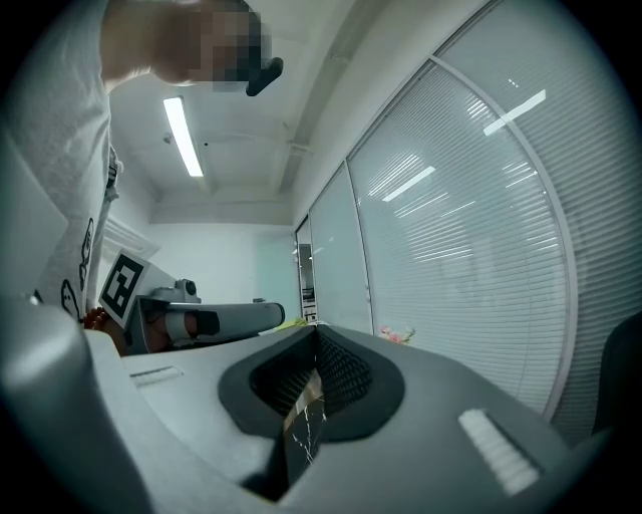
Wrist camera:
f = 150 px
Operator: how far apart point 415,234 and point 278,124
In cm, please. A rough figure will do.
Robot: The distance is about 241 cm.
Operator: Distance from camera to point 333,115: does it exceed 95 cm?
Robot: Yes
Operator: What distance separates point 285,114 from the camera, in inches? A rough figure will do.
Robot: Roughly 66 in.
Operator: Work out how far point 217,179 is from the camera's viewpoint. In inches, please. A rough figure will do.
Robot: Roughly 105 in.
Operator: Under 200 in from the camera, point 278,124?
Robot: Yes
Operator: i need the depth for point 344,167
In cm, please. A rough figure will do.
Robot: About 140 cm.
